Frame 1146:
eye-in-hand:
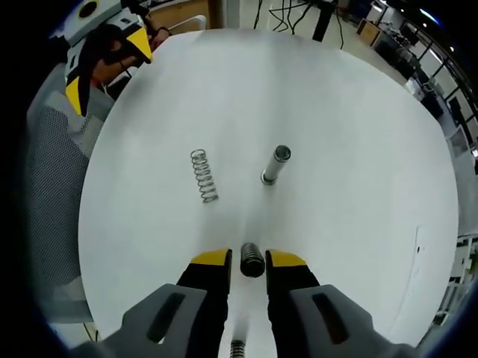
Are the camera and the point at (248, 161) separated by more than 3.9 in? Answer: yes
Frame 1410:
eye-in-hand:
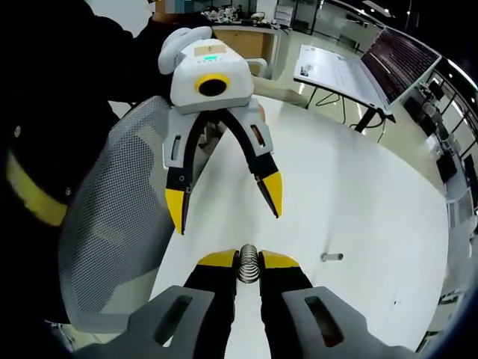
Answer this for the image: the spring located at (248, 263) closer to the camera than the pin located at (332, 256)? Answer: yes
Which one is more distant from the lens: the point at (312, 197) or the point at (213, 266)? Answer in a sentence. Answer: The point at (312, 197) is further.
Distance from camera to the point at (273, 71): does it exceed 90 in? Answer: no
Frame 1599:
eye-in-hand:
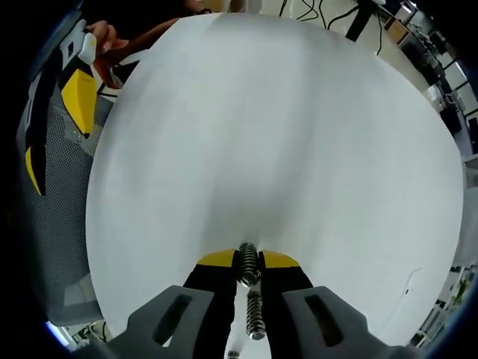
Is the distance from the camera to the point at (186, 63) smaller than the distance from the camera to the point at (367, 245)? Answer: no
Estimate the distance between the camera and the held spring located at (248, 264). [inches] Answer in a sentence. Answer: I'd estimate 3.8 in.
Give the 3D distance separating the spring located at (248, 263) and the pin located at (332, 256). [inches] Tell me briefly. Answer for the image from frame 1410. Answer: roughly 7.6 in
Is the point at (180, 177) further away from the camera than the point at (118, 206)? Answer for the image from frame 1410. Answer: no
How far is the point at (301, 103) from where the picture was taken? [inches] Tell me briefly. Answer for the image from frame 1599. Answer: 6.0 in from the camera.
